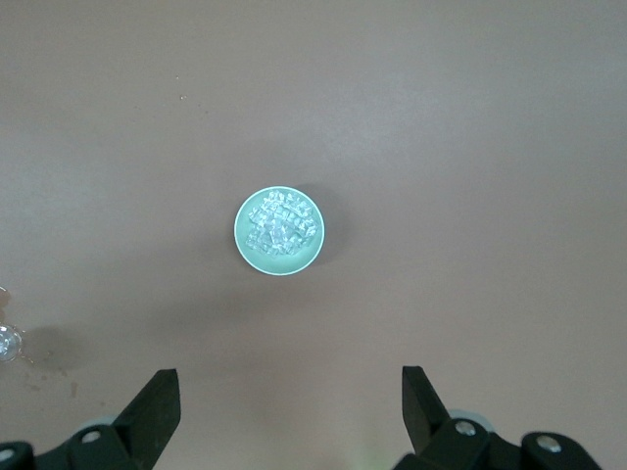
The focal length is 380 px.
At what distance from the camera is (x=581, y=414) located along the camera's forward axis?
2.206 ft

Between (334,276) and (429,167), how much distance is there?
0.233 metres

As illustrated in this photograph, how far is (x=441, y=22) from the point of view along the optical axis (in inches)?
22.37

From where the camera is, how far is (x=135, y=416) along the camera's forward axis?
0.113 metres

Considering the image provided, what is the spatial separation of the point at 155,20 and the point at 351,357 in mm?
623

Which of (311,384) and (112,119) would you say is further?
(311,384)

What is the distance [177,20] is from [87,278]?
0.439 metres

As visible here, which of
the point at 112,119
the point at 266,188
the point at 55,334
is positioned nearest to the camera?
the point at 266,188

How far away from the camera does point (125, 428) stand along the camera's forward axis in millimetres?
112

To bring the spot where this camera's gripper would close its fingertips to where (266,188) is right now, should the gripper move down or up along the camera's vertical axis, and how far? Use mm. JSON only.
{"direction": "up", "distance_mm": 130}

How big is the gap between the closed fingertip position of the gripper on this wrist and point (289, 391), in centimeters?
54.3

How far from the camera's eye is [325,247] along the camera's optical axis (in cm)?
62.2

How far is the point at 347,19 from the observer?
568mm

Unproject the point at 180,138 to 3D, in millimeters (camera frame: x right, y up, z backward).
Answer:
(-213, 155, -595)

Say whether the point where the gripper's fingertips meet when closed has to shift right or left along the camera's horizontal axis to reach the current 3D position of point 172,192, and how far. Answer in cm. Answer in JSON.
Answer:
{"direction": "left", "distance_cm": 21.9}

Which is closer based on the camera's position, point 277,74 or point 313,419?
point 277,74

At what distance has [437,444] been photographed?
9.9cm

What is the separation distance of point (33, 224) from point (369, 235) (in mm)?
551

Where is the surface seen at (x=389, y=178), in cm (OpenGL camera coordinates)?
(11.7, 9.2, -60.5)

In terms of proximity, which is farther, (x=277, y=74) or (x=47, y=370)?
(x=47, y=370)

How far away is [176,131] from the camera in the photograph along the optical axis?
0.594 m

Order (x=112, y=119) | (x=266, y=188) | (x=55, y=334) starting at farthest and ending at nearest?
(x=55, y=334) → (x=112, y=119) → (x=266, y=188)

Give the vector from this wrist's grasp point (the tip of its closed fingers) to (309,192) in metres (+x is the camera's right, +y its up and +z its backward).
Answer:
(0.000, 0.130, -0.444)

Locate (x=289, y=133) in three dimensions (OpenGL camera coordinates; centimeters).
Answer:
(-4.1, 16.1, -59.4)

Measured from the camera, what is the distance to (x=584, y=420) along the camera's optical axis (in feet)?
2.212

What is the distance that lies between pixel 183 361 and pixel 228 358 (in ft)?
0.258

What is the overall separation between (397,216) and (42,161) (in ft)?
1.888
